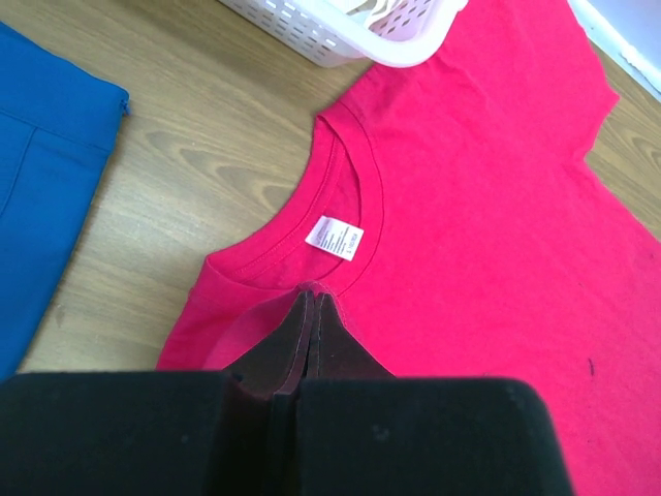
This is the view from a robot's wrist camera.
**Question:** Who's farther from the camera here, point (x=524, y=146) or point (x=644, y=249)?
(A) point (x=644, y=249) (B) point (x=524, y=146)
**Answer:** A

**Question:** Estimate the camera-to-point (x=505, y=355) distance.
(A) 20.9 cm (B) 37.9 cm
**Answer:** B

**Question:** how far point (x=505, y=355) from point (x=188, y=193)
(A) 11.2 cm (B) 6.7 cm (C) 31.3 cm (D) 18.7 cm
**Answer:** C

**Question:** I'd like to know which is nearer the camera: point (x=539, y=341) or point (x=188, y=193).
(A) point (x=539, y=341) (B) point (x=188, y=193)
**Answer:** B

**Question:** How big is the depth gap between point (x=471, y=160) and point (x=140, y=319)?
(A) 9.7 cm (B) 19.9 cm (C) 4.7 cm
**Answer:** A

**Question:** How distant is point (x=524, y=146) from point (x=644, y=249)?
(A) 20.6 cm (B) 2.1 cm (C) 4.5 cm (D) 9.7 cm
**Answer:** A

